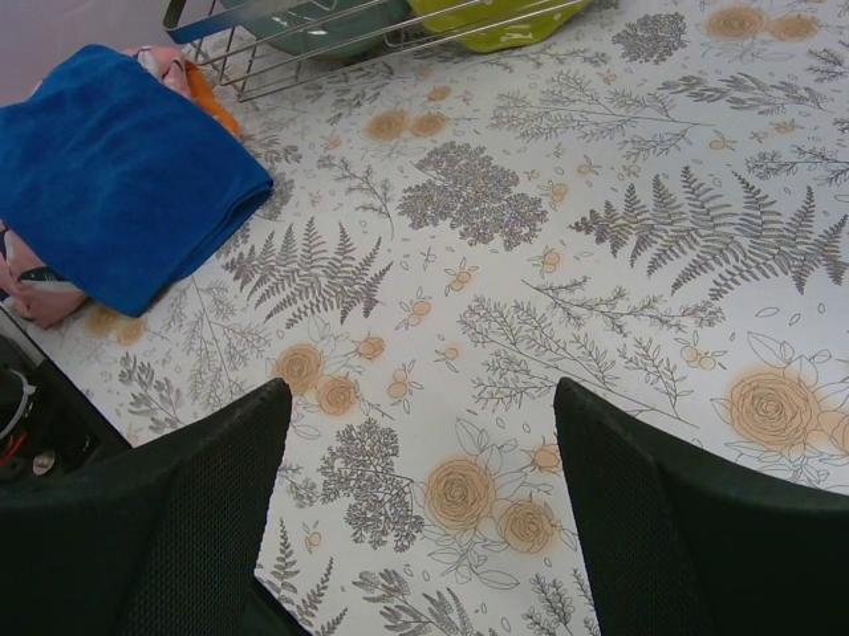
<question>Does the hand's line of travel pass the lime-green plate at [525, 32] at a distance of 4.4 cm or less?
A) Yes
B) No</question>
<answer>B)</answer>
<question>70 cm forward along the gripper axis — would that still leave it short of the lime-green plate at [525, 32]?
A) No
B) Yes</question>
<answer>A)</answer>
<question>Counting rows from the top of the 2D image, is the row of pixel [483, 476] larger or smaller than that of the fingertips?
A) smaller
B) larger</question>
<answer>B)</answer>
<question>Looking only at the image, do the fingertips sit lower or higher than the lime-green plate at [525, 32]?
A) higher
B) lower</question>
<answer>B)</answer>
